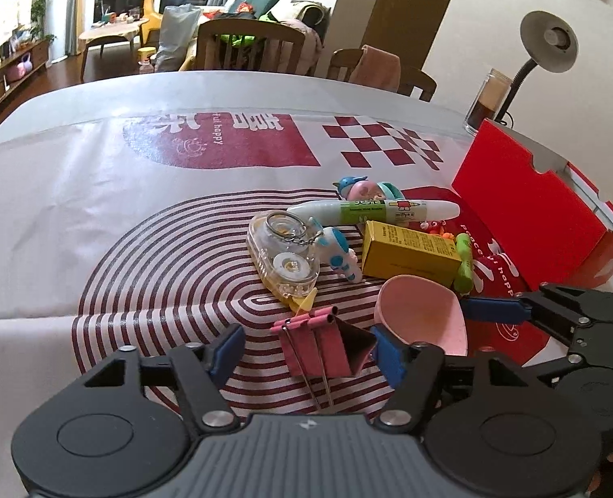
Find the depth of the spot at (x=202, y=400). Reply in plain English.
Close to 66 millimeters.
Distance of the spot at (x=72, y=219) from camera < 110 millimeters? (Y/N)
N
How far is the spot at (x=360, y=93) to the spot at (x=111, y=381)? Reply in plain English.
It comes to 627 millimeters.
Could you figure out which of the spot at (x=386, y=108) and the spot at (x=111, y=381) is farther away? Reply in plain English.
Looks like the spot at (x=386, y=108).
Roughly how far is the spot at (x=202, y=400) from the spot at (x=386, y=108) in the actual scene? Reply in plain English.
I get 580 millimeters.
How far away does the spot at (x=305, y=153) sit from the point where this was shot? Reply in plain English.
The camera is 323 millimeters from the spot at (x=305, y=153).
